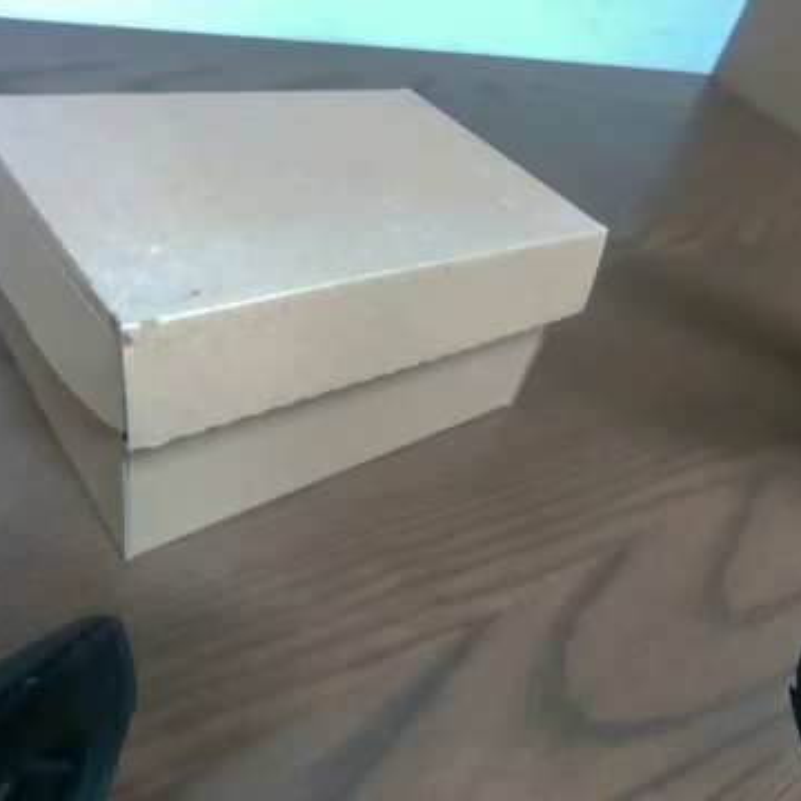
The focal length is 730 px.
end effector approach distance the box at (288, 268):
13.6 cm
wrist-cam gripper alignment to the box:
left: 4.9 cm / up: 1.4 cm
